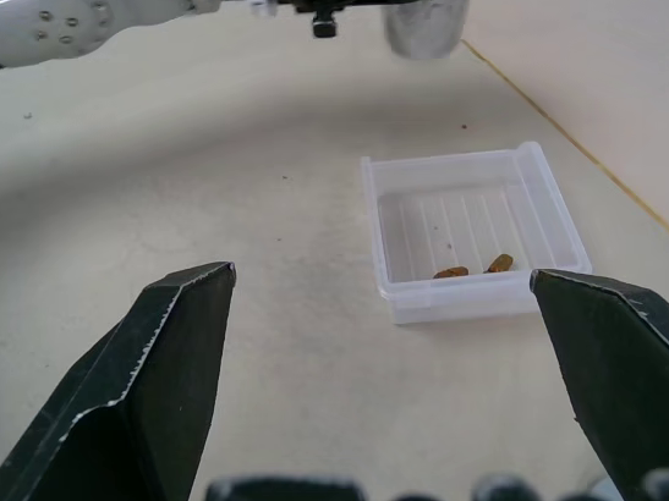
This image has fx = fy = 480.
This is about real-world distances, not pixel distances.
As the crow flies, the spot at pixel [257, 433] to the spot at pixel [54, 32] is 0.220 m.
Measured from the camera, the closer of the spot at pixel [201, 417] and the spot at pixel [54, 32] is the spot at pixel [201, 417].
In this image, the depth of the spot at pixel [6, 185] is roughly 0.313 m.
The spot at pixel [31, 314] is at a depth of 0.259 m.
